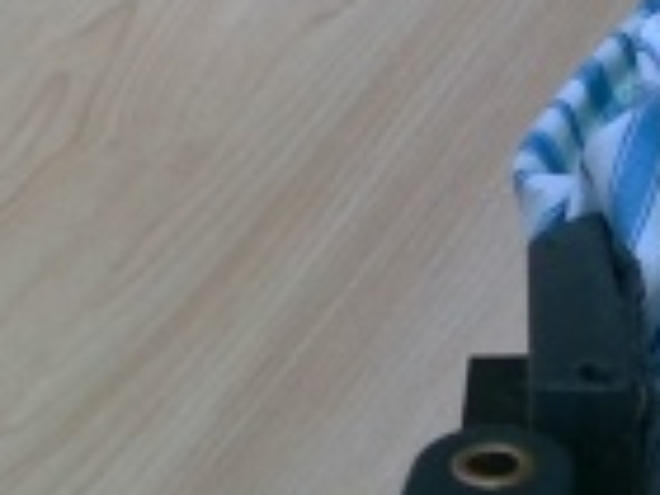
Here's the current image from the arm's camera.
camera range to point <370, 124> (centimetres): 23.8
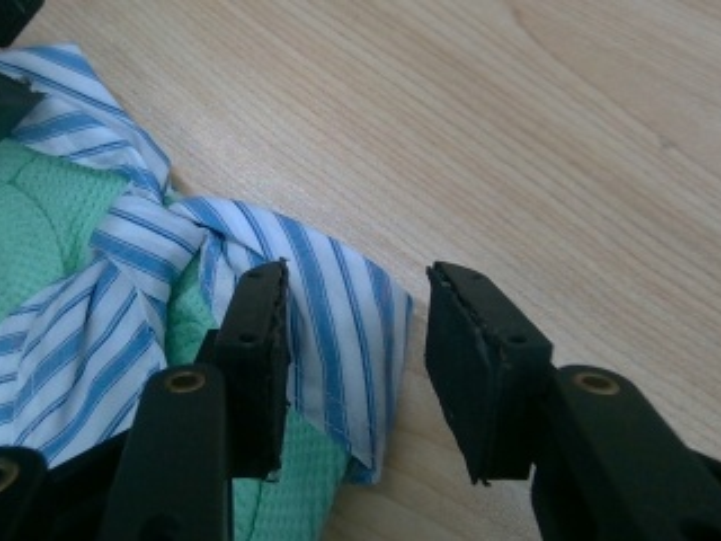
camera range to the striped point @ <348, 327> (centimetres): 9.2
